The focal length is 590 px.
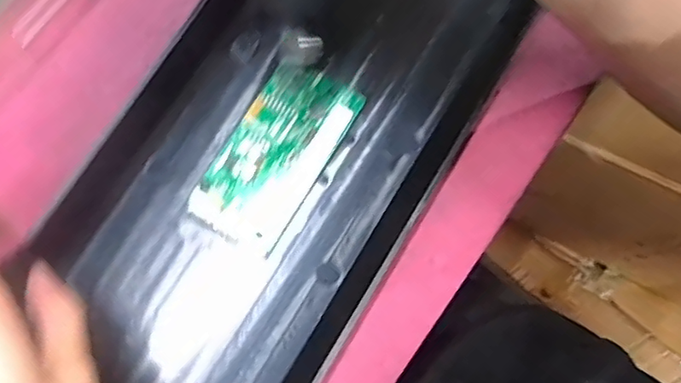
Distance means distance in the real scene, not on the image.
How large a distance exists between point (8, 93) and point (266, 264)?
0.16 meters

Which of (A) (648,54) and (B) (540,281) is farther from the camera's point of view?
(B) (540,281)

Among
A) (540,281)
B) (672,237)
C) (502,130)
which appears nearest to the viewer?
(502,130)

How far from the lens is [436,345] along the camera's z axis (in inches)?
19.51

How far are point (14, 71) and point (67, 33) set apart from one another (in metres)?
0.03

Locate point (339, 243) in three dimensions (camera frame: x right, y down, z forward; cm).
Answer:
(-0.2, 2.6, 29.2)

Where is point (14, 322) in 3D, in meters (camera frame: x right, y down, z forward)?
(-0.104, 0.042, 0.176)

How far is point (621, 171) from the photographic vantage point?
2.067ft

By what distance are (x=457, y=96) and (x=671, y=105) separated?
96 millimetres

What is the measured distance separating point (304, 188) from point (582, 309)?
70.8cm

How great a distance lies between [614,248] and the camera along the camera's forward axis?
787mm

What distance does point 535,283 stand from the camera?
2.971 feet

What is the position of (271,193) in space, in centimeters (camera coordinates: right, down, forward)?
(-3.5, 0.1, 29.0)

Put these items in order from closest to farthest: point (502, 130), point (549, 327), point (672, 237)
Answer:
point (502, 130), point (549, 327), point (672, 237)

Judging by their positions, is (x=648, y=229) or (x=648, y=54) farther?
(x=648, y=229)

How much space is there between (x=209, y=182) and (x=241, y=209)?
2.2 cm

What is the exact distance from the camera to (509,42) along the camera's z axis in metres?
0.34

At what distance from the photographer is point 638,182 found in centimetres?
63.2

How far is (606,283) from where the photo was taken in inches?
34.41

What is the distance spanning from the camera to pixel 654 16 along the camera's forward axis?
0.847ft

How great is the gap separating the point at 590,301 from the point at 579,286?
0.085 ft

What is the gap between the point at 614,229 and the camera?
0.73 metres

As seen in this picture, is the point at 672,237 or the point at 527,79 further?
the point at 672,237
